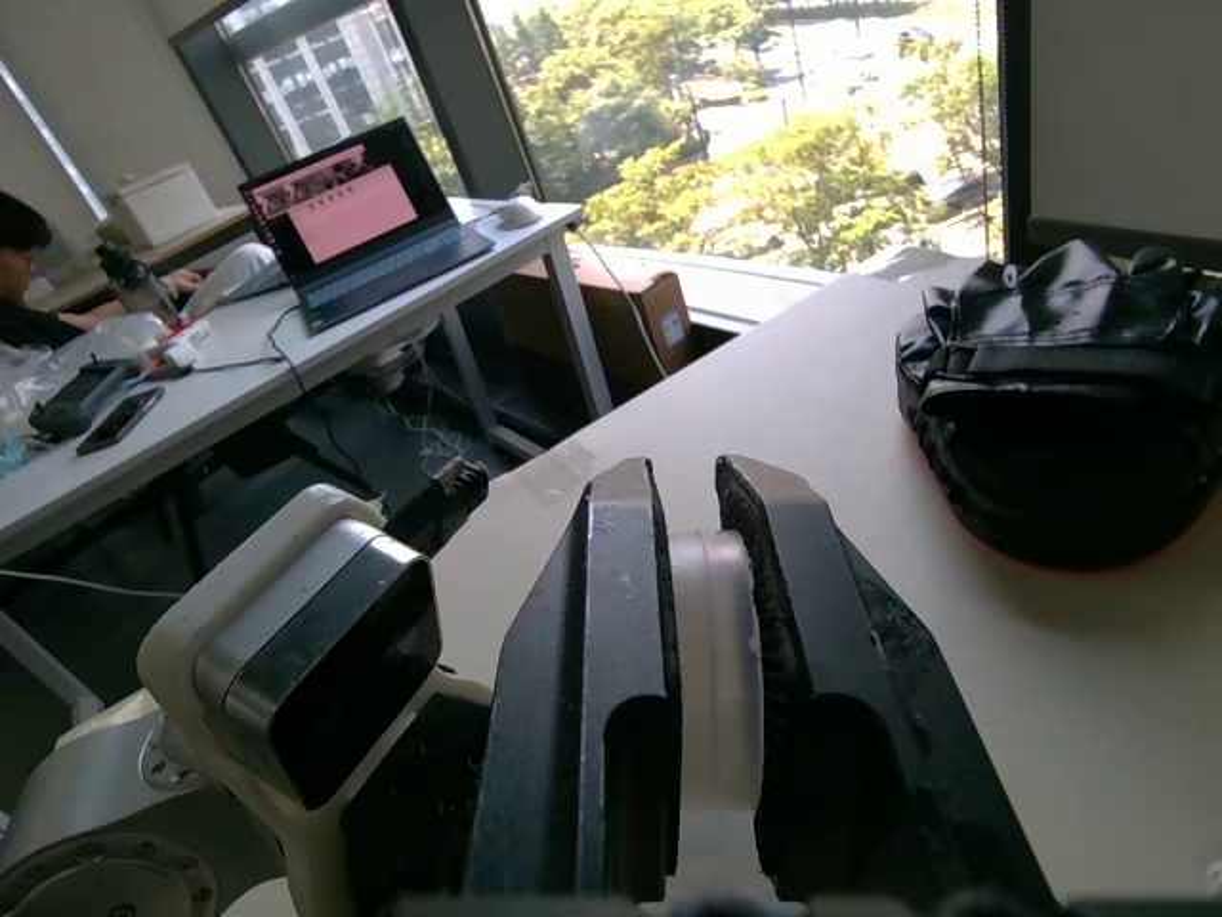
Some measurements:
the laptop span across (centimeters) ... 24.7
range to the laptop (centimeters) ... 109.6
